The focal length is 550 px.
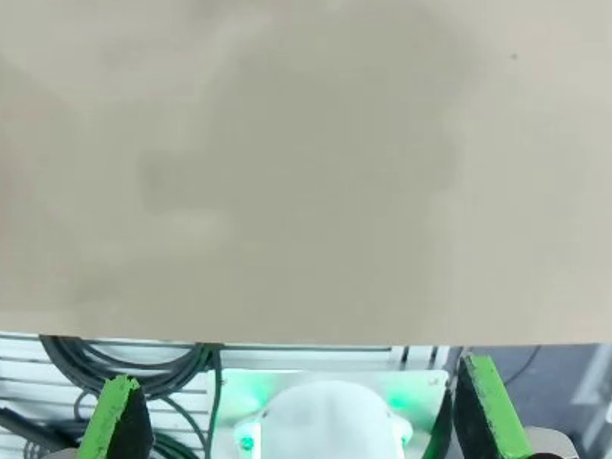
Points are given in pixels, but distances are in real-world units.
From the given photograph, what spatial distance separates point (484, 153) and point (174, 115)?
0.526 feet

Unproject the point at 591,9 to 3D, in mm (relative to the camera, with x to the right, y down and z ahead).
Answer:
(149, -116, 243)

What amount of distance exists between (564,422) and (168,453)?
1.616 m

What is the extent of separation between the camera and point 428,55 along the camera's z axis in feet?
0.830

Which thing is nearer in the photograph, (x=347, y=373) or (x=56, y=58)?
(x=56, y=58)

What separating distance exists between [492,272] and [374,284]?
0.234ft

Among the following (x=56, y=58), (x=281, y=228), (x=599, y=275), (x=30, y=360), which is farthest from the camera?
(x=30, y=360)

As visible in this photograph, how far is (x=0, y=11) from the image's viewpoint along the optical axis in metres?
0.227

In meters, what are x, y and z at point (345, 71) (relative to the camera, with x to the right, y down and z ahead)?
(0.019, -0.076, 0.254)

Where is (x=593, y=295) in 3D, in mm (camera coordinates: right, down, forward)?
(189, 41, 324)

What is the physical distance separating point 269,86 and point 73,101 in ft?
0.323

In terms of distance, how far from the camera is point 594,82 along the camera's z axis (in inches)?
10.27

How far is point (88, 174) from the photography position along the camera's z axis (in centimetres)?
26.9

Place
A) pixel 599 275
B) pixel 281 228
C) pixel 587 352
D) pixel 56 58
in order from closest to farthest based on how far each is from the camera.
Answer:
1. pixel 56 58
2. pixel 281 228
3. pixel 599 275
4. pixel 587 352

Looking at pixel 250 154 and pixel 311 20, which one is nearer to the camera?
pixel 311 20

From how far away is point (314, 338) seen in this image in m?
0.324

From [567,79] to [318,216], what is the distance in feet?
0.503

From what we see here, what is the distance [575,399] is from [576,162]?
5.457ft

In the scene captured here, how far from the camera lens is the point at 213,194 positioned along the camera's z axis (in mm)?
279

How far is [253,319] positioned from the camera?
1.033 feet

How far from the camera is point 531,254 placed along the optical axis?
307 mm

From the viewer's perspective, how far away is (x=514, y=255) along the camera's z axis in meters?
0.306

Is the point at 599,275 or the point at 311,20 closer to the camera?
the point at 311,20
